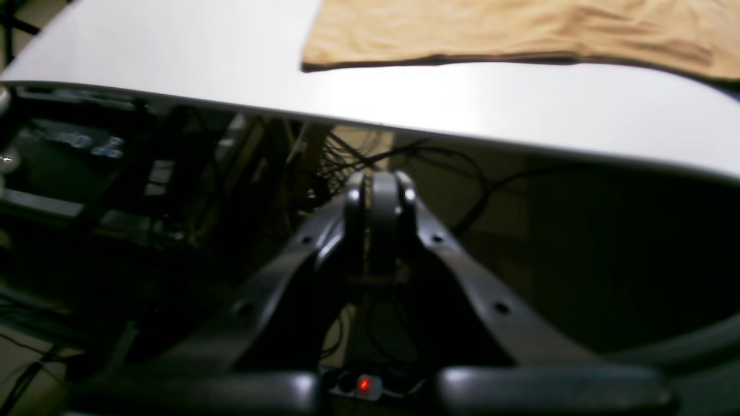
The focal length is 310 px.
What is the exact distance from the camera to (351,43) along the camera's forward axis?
0.26 meters

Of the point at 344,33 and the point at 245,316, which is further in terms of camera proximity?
the point at 344,33

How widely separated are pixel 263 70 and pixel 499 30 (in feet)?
0.64

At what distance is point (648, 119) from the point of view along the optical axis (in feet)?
0.66

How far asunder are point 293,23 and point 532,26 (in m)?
0.20

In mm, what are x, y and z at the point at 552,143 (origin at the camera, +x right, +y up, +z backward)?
(110, 43, -196)

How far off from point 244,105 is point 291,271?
19.0 centimetres

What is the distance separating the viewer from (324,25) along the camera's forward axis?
27.1 cm

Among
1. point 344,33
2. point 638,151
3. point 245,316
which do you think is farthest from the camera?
point 344,33

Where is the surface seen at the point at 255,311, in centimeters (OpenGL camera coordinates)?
(-2.4, -2.0, -6.3)

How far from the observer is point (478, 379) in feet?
0.13

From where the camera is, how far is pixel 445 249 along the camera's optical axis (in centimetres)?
8.4

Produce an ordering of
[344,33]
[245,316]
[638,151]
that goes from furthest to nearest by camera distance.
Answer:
[344,33], [638,151], [245,316]

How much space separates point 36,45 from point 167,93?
0.18m

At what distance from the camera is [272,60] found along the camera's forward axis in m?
0.25

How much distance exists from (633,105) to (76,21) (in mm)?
494

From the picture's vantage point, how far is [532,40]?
0.25 meters

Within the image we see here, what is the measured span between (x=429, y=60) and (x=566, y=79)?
0.10 m

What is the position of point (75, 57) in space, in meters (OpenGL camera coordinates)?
(-0.262, 0.134, -0.268)

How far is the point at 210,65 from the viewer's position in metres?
0.25

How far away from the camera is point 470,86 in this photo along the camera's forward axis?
0.23 metres

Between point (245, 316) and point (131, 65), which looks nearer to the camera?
point (245, 316)

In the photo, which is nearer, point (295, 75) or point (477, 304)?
point (477, 304)
